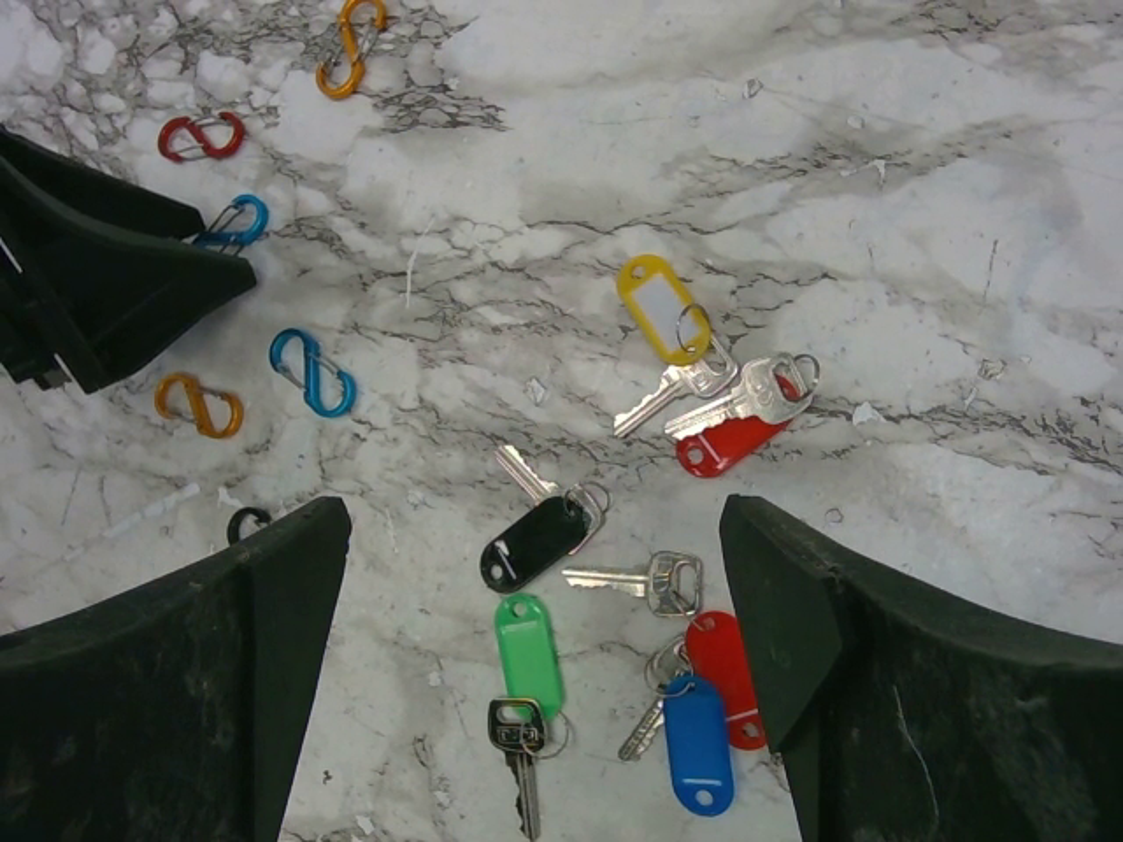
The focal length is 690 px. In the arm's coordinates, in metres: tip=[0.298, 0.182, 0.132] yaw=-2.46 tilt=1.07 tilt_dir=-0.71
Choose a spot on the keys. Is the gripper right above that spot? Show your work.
Keys: pixel (597, 581)
Where the gripper would land: (640, 519)
Gap right in the image ≈ -0.017 m
Gap up in the image ≈ -0.023 m
Image right, in the arm's axes = (cos(yaw), sin(yaw)) = (cos(-2.46), sin(-2.46)) = (-0.777, -0.630)
Image up, in the arm's axes = (-sin(yaw), cos(yaw)) = (0.630, -0.777)
Move = gap right · image right + gap up · image up = -0.017 · (-0.777, -0.630) + (-0.023) · (0.630, -0.777) = (-0.001, 0.029) m
Goal = tip + move = (0.298, 0.182) + (-0.001, 0.029) = (0.297, 0.211) m
Distance to move = √((-0.001)² + 0.029²) = 0.029 m
Lined up (within 0.02 m)? 0.029 ≥ 0.02, so no
